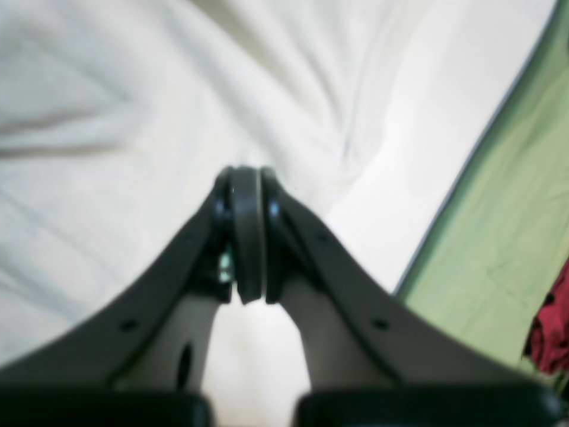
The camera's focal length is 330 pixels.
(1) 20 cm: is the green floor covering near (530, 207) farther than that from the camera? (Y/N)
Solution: Y.
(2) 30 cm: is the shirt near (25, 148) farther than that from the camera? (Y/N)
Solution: N.
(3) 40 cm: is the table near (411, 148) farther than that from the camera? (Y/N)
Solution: N.
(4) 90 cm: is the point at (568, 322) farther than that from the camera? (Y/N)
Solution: N.
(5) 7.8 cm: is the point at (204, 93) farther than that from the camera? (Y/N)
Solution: Y.
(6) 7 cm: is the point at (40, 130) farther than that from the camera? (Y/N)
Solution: Y.
